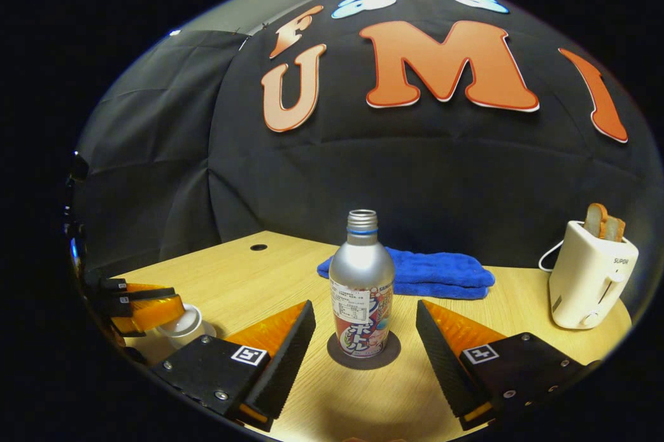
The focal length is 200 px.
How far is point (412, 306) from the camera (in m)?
0.28
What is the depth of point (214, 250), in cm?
46.4
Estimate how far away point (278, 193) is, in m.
0.55
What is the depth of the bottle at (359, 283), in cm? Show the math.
Real size ≈ 4.9 cm
Edge pixels: (330, 283), (393, 283)
Apparent size = 393 - 330 = 63 px
Depth = focal length × real size / apparent size = 200 × 4.9 / 63 = 15.6 cm
